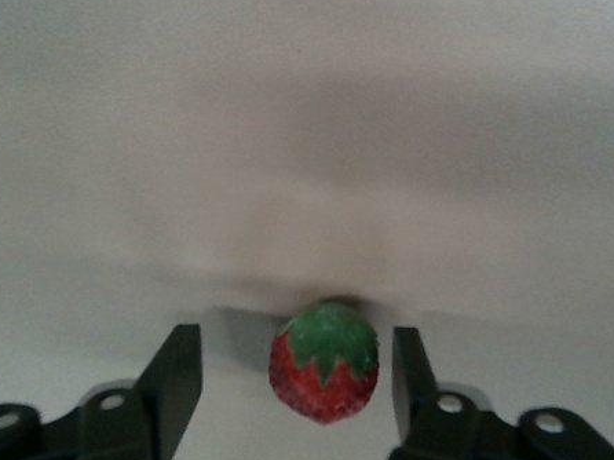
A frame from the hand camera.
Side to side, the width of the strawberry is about 3.1 centimetres.
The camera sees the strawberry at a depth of 14.4 centimetres.
